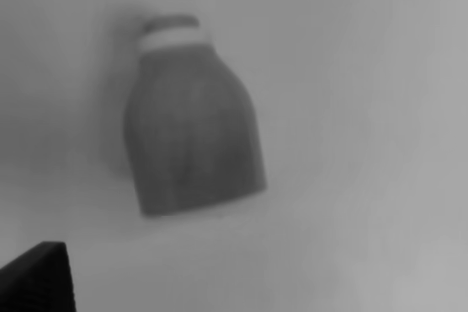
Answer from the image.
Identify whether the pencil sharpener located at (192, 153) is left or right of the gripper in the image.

left

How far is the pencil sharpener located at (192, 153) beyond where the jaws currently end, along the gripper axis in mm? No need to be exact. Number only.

97

